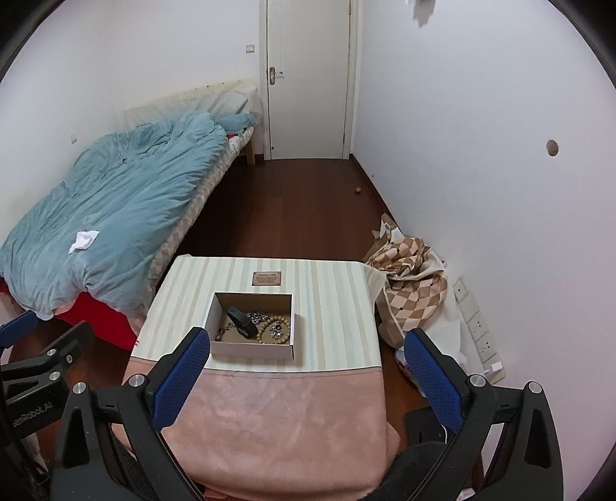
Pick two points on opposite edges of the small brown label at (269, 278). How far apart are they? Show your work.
Actual size ≈ 7.5 cm
Opposite edges: (253, 279), (281, 278)
Size in the image = sqrt((281 - 253)^2 + (279 - 278)^2) = 28 px
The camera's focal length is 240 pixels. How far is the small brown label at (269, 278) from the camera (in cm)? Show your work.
Distance from the camera = focal length * actual size / size in the image = 240 * 7.5 / 28 = 64.3 cm
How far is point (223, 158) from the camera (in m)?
1.300
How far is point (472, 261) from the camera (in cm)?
72.5
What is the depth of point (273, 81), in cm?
180.4
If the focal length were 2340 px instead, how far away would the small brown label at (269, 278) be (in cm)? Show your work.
Distance from the camera = focal length * actual size / size in the image = 2340 * 7.5 / 28 = 626.8 cm
